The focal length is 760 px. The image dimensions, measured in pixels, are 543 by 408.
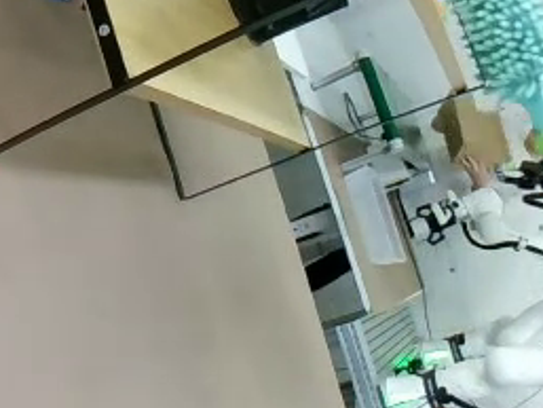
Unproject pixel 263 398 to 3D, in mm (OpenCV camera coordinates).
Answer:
(-8, 248, 953)

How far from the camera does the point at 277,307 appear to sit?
3.732ft

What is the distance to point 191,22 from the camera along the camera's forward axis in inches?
23.54

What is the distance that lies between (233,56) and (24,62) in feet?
0.647

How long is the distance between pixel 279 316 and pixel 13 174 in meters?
0.607

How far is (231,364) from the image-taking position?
2.937 ft

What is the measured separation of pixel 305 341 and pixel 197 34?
71.9 cm

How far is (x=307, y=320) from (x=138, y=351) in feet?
2.009

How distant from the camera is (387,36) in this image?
398.2cm

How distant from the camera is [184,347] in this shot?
0.794m

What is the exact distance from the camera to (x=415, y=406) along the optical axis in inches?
95.51

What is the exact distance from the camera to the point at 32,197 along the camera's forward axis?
62.1 cm

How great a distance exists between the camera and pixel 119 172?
0.794 metres

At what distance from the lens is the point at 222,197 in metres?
1.079

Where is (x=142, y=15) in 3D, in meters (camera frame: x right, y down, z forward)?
(-0.085, -0.129, 0.504)

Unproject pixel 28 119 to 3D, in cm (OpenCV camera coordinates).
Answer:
(-21.4, -7.9, 65.4)
